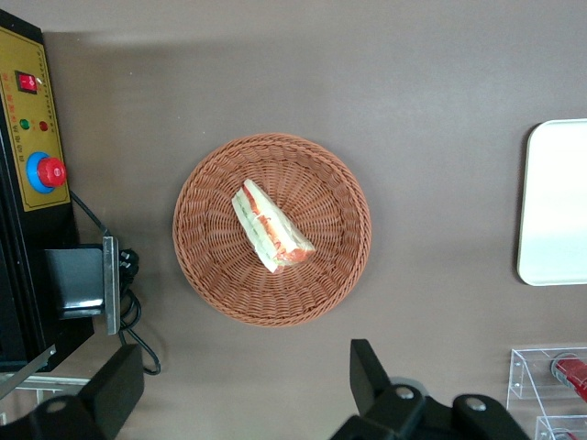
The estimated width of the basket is 29.0 cm.
